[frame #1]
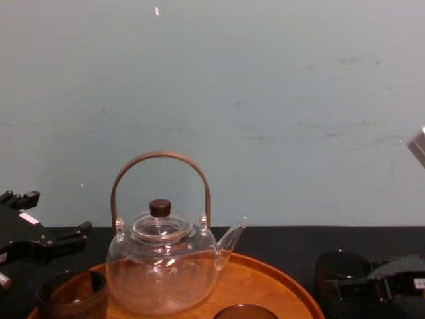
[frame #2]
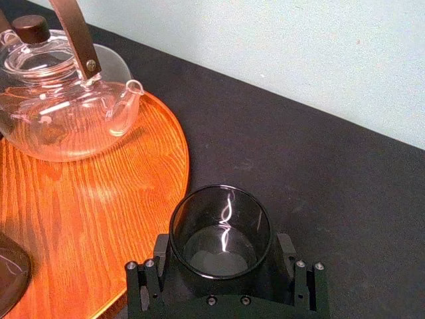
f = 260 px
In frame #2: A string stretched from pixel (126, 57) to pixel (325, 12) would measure 12.6 inches.
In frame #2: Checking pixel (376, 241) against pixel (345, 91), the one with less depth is pixel (376, 241).
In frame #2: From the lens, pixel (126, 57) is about 17.5 inches away.
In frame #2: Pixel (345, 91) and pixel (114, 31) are 17.2 inches apart.
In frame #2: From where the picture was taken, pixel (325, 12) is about 10.6 inches away.
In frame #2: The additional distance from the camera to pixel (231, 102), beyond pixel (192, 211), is 6.5 inches.
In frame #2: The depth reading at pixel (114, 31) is 19.8 inches.
